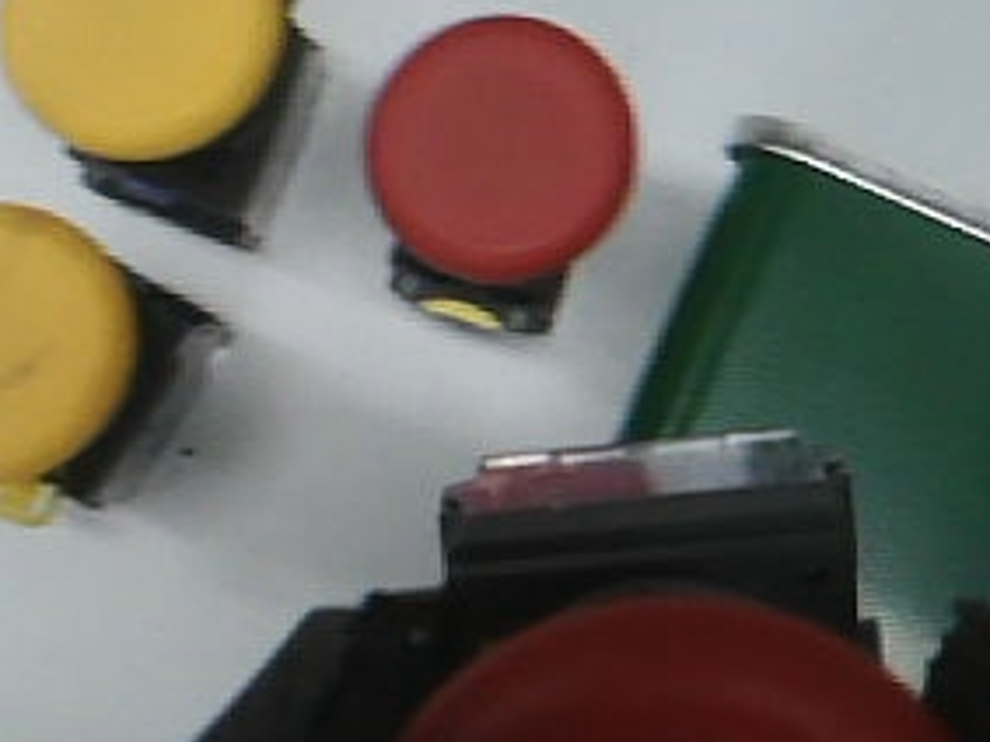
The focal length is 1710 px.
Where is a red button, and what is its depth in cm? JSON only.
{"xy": [501, 141], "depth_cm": 23.8}
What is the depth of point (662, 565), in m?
0.127
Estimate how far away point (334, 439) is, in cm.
30.6
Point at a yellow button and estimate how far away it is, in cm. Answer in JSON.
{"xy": [145, 8], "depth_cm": 23.6}
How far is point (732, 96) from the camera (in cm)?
31.8
